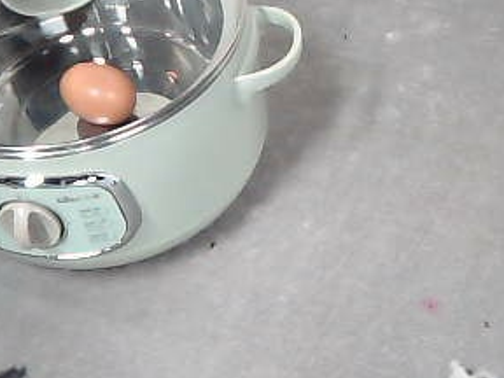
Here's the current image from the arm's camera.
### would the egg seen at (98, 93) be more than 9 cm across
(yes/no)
no

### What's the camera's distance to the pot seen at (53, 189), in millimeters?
In this image, the depth of the pot seen at (53, 189) is roughly 458 mm.

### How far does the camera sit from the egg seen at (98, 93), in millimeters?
In this image, the depth of the egg seen at (98, 93) is roughly 519 mm.

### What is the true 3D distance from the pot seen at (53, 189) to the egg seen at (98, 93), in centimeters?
In the real scene, the pot seen at (53, 189) and the egg seen at (98, 93) are separated by 9 cm, point to point.

